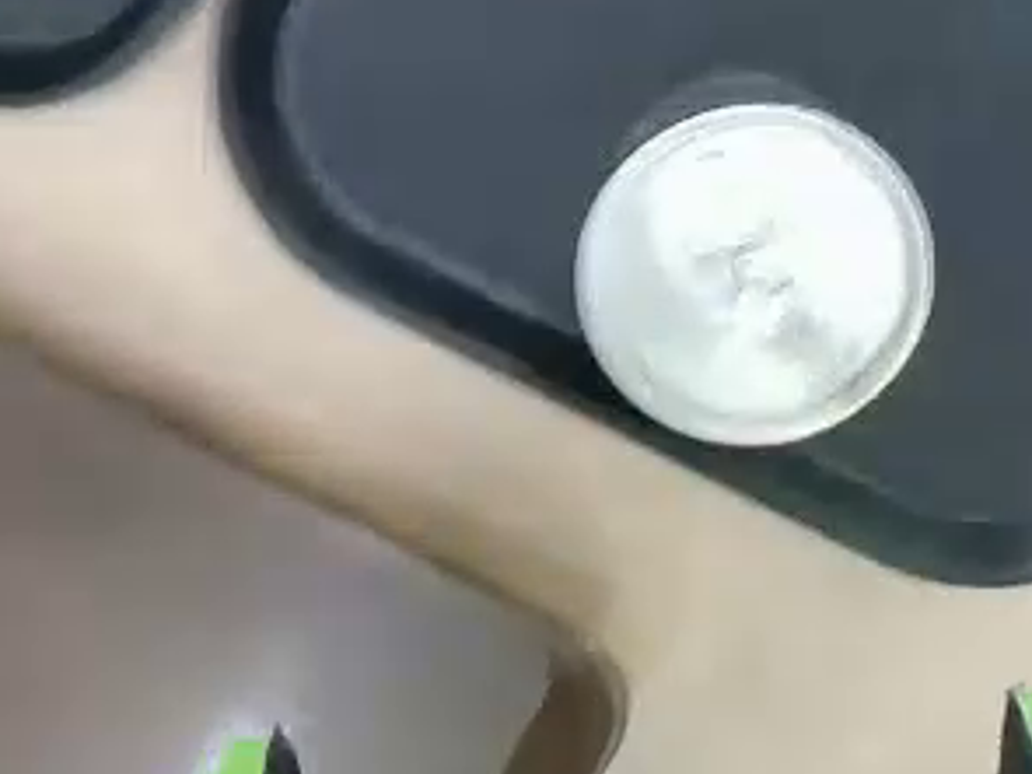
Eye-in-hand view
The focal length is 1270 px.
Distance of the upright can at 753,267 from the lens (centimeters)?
About 18.3 centimeters from the camera.
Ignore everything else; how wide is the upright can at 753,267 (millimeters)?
52 millimeters wide.
